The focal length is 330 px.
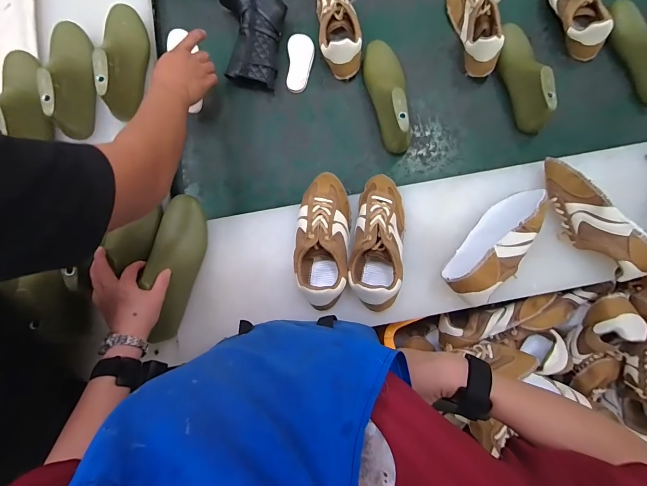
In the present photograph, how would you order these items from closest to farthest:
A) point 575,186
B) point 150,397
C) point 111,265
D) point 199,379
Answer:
point 150,397, point 199,379, point 111,265, point 575,186

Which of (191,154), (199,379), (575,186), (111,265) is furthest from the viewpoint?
(191,154)

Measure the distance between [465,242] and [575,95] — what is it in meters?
0.492

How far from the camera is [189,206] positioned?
1.948 ft

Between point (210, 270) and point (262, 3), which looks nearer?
point (210, 270)

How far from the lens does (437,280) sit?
0.581 metres

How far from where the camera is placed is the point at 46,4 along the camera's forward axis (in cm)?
71.4

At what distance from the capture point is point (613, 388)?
0.657 metres

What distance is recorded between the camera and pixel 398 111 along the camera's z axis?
61.6 centimetres

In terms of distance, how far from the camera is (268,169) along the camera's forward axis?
0.682m

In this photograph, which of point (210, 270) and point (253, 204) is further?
point (253, 204)

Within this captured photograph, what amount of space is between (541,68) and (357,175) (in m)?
0.408

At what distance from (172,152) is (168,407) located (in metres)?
0.331

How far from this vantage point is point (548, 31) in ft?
2.484

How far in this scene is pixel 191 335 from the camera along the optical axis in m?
0.560

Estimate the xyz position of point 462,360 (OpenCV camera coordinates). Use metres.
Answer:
(0.157, 0.132, 0.373)

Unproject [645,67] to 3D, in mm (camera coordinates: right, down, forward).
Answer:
(679, -371, 697)

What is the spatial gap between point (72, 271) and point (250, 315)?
279 millimetres

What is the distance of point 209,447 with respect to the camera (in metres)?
0.207

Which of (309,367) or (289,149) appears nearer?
(309,367)

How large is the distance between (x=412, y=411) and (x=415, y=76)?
713mm

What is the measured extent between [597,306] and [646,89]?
503mm

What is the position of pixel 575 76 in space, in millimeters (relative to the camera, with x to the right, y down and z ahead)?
(575, -380, 754)
